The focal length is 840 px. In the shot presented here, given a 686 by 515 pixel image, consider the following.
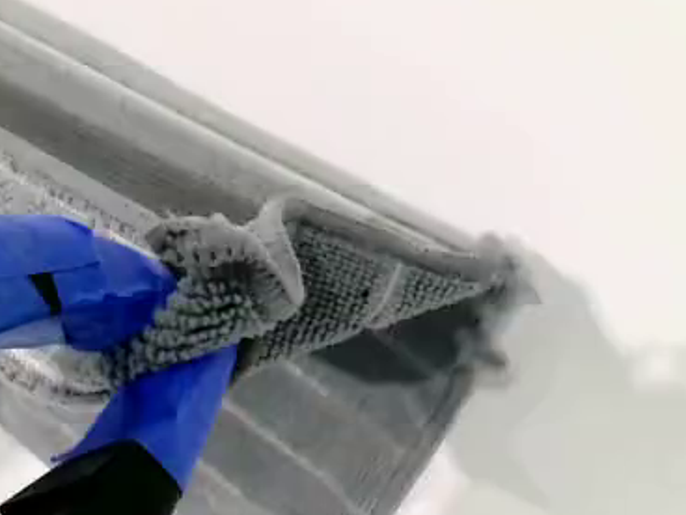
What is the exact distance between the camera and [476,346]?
0.210m

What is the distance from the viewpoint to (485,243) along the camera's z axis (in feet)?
0.669

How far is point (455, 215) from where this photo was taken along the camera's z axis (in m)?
0.205

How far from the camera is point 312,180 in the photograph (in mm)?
215

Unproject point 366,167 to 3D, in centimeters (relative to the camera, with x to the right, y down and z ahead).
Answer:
(0.6, -2.3, 21.3)

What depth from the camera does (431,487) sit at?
0.750 feet

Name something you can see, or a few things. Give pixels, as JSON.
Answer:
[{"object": "towel", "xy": [319, 433]}]

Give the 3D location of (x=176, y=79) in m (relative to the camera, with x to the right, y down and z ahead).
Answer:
(-0.047, -0.050, 0.232)

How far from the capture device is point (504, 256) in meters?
0.202

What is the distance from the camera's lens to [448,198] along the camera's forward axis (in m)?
0.205

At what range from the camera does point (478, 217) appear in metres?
0.203
